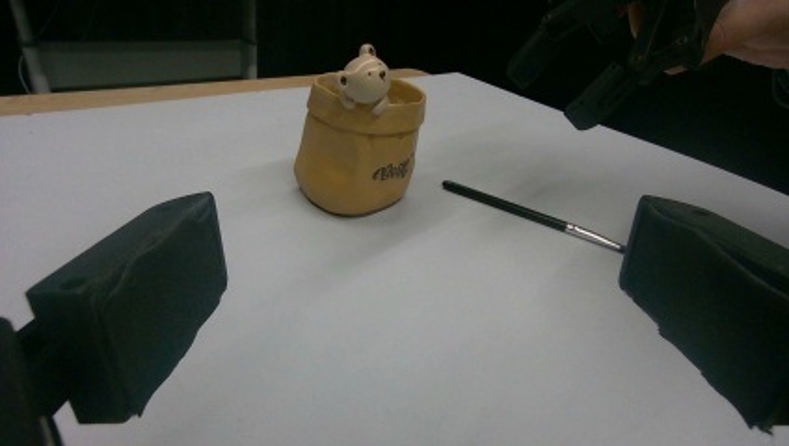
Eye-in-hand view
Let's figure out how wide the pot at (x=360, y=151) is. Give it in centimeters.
7.3 cm.
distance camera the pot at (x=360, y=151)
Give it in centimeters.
25.0 cm.
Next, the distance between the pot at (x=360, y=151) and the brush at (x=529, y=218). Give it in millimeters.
152 mm.
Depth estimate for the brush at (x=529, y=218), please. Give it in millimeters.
321 mm.
